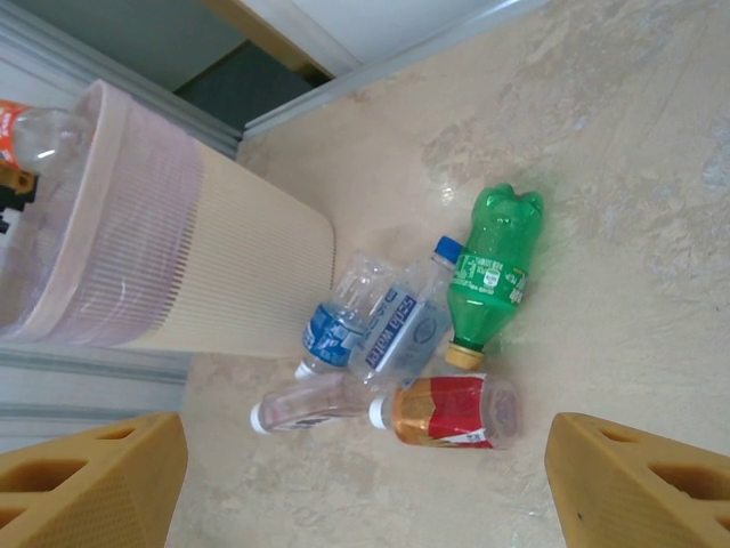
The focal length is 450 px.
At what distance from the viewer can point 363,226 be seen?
569 mm

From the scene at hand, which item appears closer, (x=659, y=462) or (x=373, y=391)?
(x=659, y=462)

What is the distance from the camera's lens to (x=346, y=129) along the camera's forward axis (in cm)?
65.0

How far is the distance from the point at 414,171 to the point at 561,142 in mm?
171

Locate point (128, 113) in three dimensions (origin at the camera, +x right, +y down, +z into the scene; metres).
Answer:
(-0.204, -0.137, 0.389)

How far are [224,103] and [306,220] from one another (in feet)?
9.251

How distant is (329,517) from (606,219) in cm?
40.5

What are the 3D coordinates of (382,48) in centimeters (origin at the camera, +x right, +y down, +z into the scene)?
(3.3, -35.7, 71.8)

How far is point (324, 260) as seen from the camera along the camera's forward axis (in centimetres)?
56.2

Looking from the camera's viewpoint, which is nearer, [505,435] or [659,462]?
[659,462]

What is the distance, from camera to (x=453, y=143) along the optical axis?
50.5cm

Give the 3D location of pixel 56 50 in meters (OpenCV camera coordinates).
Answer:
(-0.471, -0.339, 0.686)

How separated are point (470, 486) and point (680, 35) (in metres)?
0.418

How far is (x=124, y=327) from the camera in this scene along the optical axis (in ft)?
1.317

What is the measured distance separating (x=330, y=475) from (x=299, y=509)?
62mm

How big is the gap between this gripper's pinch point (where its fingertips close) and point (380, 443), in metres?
0.396

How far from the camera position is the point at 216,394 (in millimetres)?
690

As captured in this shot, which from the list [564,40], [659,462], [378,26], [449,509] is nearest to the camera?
[659,462]

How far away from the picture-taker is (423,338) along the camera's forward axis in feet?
1.384

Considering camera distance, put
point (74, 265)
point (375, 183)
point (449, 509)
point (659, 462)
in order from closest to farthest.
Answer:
point (659, 462) → point (74, 265) → point (449, 509) → point (375, 183)

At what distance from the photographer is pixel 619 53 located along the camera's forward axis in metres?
0.401

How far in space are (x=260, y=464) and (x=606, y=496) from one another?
1.888ft

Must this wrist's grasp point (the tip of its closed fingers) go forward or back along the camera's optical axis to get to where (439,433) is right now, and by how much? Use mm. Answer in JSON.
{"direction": "forward", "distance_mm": 265}

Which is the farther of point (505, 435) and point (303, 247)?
point (303, 247)

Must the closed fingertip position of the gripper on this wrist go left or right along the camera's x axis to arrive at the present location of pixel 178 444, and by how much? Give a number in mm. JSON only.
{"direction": "left", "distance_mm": 39}

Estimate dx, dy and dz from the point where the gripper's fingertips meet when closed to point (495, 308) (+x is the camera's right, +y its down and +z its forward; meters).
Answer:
(0.109, -0.003, 0.274)

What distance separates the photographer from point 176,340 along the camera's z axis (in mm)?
452
